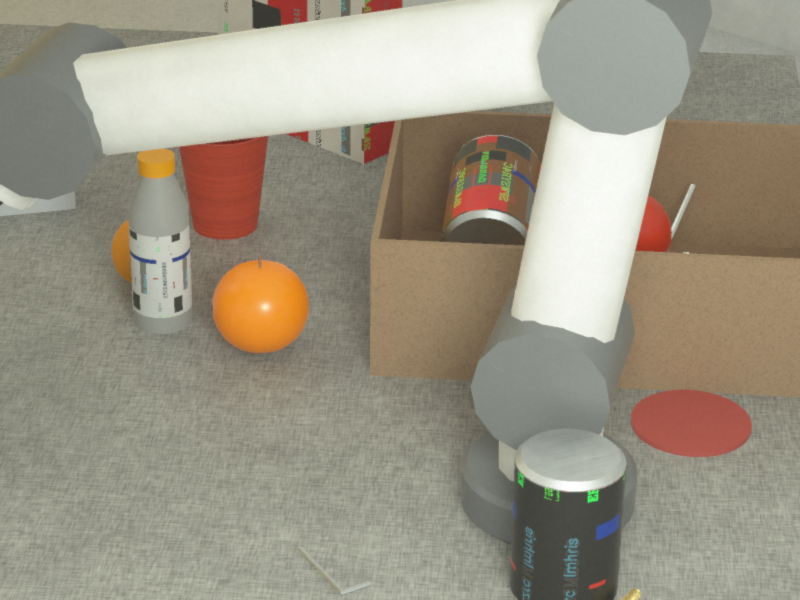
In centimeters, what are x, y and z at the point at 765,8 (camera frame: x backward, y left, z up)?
(-484.6, -79.6, 63.5)

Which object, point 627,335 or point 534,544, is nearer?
point 534,544

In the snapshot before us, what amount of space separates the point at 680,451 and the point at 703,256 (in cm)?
15.2

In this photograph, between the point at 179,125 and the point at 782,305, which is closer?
the point at 179,125

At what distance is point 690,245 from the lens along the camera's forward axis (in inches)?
78.00

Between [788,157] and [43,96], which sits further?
[788,157]

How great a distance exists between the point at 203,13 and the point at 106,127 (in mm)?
3466

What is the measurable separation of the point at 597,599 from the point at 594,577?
2.0 centimetres

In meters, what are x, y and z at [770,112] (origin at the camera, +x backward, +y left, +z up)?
(-2.250, -0.374, 0.190)

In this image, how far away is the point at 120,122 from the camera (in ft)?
5.154

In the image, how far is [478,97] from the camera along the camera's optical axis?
1463 mm

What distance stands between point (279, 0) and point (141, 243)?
16.38 inches

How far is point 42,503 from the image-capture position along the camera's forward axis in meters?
1.614

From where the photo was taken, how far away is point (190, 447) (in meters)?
1.683

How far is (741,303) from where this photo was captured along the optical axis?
5.652 feet

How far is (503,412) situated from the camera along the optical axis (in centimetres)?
153.3

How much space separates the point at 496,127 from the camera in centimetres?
194.6
